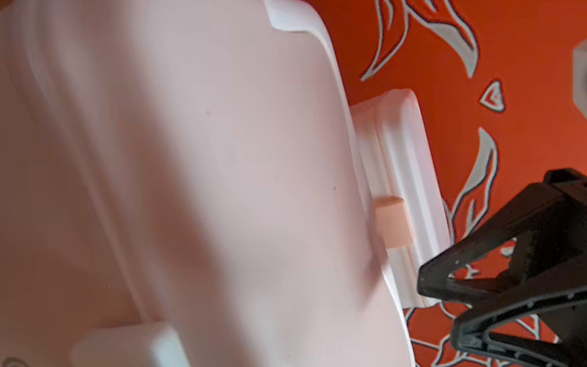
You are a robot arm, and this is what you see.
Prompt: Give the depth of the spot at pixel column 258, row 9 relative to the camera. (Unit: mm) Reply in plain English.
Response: Looking through the camera, the spot at pixel column 258, row 9 is about 153 millimeters away.

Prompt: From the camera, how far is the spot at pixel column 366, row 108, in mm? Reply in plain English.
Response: The depth of the spot at pixel column 366, row 108 is 439 millimeters.

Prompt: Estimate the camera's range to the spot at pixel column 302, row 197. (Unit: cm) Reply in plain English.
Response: Seen from the camera, the spot at pixel column 302, row 197 lies at a depth of 15.1 centimeters.

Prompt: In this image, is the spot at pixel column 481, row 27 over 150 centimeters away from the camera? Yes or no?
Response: No.

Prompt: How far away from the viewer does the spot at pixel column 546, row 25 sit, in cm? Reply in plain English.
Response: Looking through the camera, the spot at pixel column 546, row 25 is about 59.6 centimeters away.

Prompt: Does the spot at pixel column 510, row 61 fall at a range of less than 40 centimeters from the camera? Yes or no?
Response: No.

